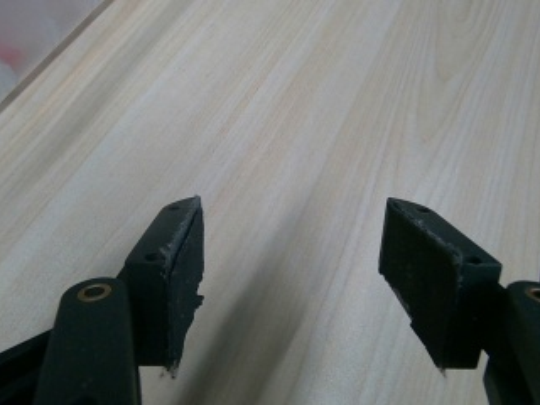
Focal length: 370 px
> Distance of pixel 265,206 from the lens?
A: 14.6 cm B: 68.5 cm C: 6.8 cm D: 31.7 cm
A
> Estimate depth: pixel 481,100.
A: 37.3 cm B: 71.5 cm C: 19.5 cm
C
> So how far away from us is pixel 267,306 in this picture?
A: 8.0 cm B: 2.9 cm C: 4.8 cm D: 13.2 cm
D
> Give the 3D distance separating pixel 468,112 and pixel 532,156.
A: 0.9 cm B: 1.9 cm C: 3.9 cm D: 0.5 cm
C
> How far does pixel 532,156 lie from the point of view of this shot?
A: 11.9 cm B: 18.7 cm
B
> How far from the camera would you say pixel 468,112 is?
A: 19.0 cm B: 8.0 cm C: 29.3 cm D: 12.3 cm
A
